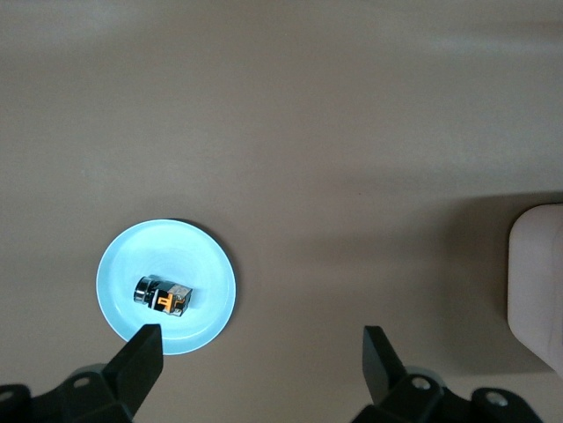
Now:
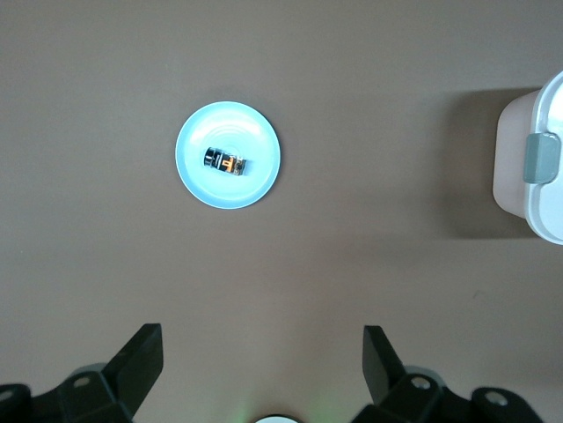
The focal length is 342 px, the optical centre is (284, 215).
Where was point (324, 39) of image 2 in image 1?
[287, 136]
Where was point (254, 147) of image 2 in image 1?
[202, 272]
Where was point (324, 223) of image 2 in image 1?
[296, 363]
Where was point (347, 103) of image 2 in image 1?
[321, 215]
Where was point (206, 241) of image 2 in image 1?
hidden
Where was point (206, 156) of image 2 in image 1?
[137, 290]
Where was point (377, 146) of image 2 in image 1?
[361, 267]
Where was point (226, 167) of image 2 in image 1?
[163, 306]
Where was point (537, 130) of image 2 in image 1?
out of view
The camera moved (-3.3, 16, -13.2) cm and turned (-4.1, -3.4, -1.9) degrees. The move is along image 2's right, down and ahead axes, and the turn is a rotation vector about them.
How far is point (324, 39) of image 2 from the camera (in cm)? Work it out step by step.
Same point in image 1: (287, 136)
Lens distortion: small
With the camera's turn undone = (287, 136) rotated by (4.1, 3.4, 1.9) degrees = (311, 110)
Disparity in y = 110 - 39 = 71 px
Pixels from centre = 110 - 215 = -105 px
Depth = (focal length * move down - pixels from centre * move ahead) / disparity = (342 * 16 - (-105) * (-13.2)) / 71 = (5472 - 1386) / 71 = 4086 / 71 = 57.5 cm
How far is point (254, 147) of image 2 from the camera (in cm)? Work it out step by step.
Same point in image 1: (202, 272)
Lens distortion: small
With the camera's turn undone = (202, 272) rotated by (4.1, 3.4, 1.9) degrees = (222, 244)
Disparity in y = 244 - 147 = 97 px
Pixels from centre = 244 - 215 = 29 px
Depth = (focal length * move down - pixels from centre * move ahead) / disparity = (342 * 16 - 29 * (-13.2)) / 97 = (5472 - (-382.8)) / 97 = 5854.8 / 97 = 60.4 cm
